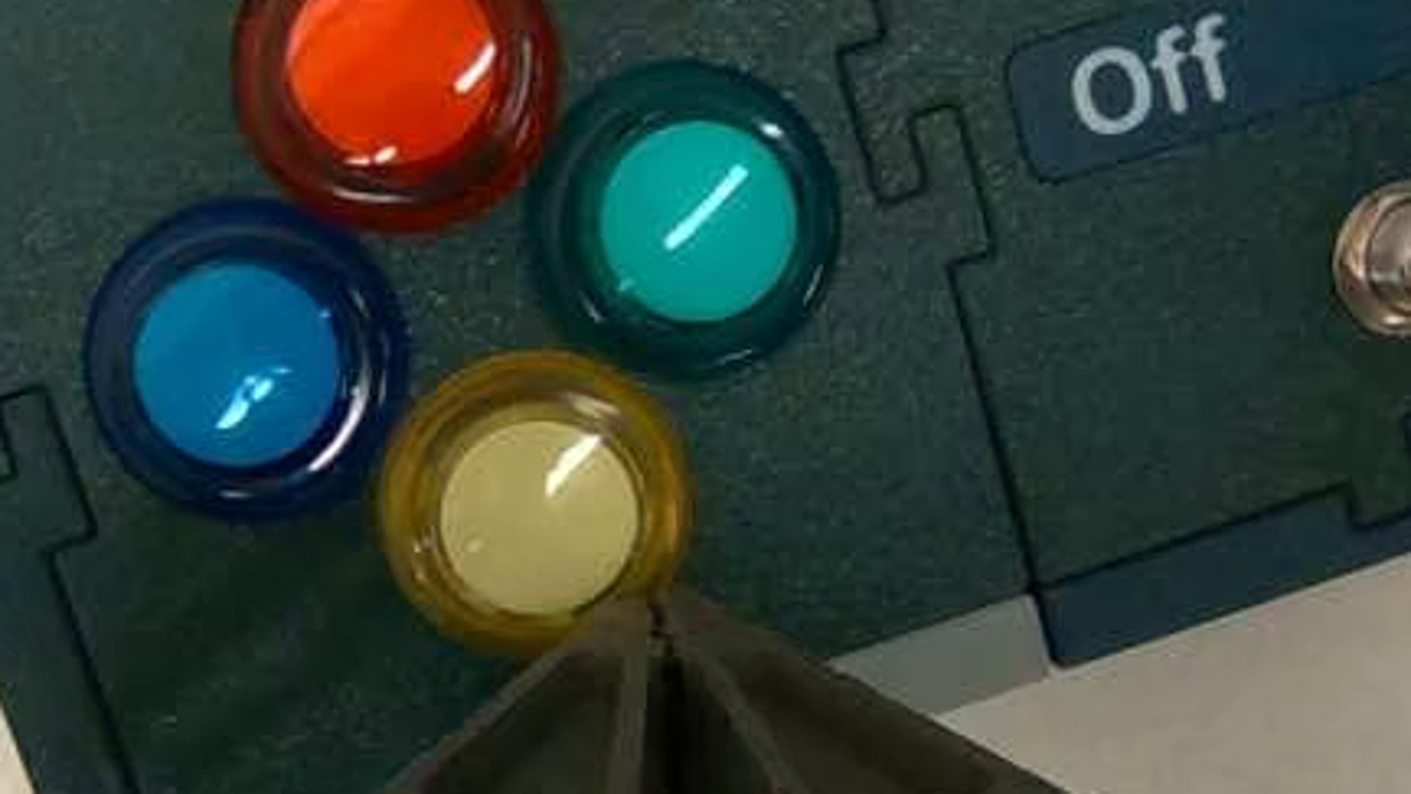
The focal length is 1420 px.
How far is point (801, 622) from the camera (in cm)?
15.5
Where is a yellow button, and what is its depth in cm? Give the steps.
Position in the image: (530, 521)
Edge pixels: (389, 568), (672, 426)
Apparent size = sqrt((672 - 389)^2 + (568 - 426)^2) = 317 px
Actual size ≈ 3.3 cm
Distance from the camera = focal length * actual size / apparent size = 1420 * 3.3 / 317 = 14.8 cm
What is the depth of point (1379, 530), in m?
0.16
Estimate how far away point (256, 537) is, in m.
0.15
